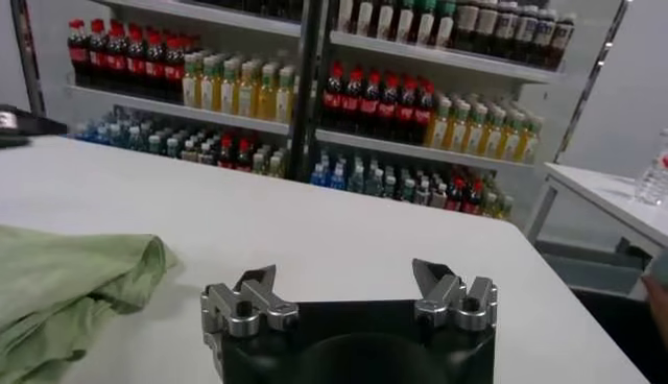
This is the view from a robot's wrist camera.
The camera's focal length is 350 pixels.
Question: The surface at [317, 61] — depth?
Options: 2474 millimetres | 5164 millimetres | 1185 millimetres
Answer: 1185 millimetres

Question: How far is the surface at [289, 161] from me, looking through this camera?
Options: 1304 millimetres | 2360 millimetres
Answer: 1304 millimetres

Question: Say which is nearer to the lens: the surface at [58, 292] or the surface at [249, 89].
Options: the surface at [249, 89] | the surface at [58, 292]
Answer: the surface at [58, 292]

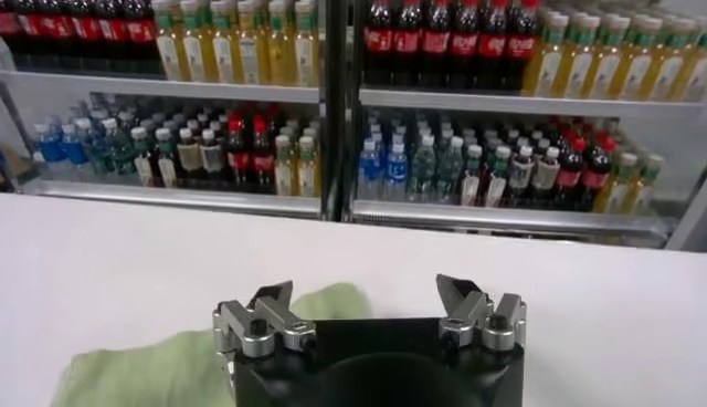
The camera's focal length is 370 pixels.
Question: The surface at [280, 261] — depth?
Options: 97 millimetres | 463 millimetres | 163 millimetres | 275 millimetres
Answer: 275 millimetres

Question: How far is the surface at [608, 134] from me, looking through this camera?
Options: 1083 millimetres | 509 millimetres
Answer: 1083 millimetres

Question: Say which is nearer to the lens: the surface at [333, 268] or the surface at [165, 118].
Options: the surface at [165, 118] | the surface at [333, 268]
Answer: the surface at [333, 268]

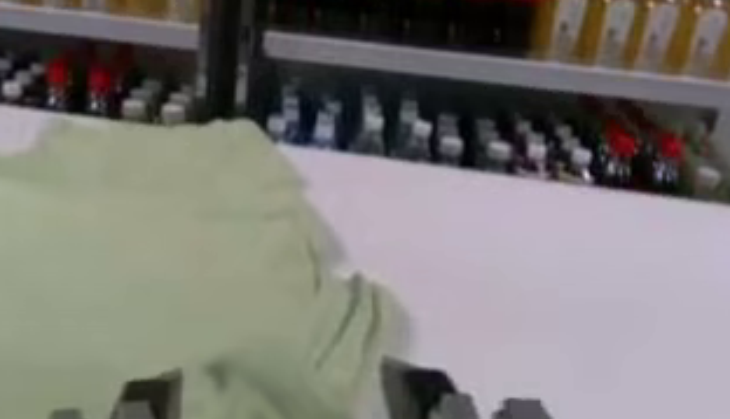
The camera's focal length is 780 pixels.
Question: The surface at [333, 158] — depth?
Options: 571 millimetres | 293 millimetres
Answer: 571 millimetres

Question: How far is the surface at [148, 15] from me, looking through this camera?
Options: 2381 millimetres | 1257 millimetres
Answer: 1257 millimetres

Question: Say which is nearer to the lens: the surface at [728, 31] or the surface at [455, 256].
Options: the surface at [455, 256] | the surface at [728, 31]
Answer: the surface at [455, 256]

